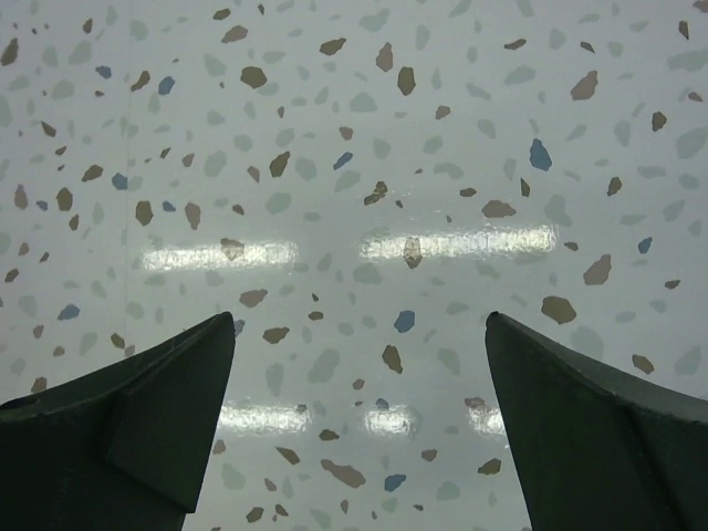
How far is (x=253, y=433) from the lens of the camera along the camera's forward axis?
0.297 m

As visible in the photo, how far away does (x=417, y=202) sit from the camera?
0.290 meters

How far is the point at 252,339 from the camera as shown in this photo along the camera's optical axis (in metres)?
0.302

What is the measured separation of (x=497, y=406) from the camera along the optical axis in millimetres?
272

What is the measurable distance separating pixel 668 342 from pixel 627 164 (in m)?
0.112

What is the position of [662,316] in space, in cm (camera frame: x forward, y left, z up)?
(26.0, -18.1, -2.7)

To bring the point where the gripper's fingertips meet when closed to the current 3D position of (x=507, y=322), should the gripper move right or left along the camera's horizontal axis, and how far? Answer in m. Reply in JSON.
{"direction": "right", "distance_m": 0.044}

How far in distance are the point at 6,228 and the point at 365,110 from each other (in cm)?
30.0

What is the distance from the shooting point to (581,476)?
8.5 cm

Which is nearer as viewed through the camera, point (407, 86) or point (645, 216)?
point (645, 216)

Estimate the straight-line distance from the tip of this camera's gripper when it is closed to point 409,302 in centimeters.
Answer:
14.0

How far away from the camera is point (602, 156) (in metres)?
0.272

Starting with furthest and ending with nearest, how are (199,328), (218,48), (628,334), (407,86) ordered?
(218,48)
(407,86)
(628,334)
(199,328)

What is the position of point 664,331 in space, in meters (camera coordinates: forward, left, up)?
(0.259, -0.182, -0.036)

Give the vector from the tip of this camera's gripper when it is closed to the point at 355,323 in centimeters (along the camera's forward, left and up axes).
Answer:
(14.1, 0.3, -1.6)

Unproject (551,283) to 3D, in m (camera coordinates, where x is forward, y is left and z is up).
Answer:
(0.272, -0.118, -0.007)

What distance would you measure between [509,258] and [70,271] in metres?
0.322

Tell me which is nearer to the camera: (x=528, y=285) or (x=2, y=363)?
(x=528, y=285)

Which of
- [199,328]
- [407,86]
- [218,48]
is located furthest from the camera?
[218,48]

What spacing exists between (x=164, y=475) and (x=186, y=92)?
0.998 ft

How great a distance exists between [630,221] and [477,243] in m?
0.093

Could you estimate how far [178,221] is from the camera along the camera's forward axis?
31.8 cm

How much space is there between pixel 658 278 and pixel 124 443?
11.41 inches

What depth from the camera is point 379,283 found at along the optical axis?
290 millimetres

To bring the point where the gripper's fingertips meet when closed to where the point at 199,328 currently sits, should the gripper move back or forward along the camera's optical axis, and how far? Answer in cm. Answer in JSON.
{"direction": "back", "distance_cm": 2.5}

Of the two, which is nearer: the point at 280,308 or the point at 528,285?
the point at 528,285

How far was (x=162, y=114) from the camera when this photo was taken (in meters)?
0.327
